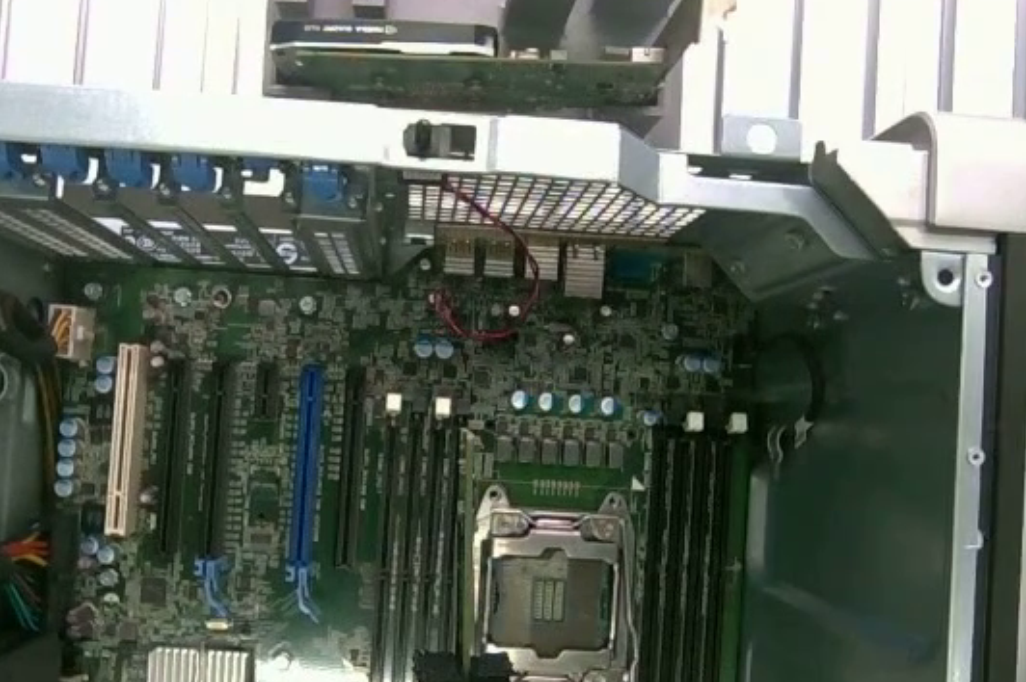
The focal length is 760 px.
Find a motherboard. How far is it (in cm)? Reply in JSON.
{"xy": [326, 488], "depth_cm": 35.2}
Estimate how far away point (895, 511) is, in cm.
24.1
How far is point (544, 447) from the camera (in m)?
0.350
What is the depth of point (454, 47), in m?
0.298
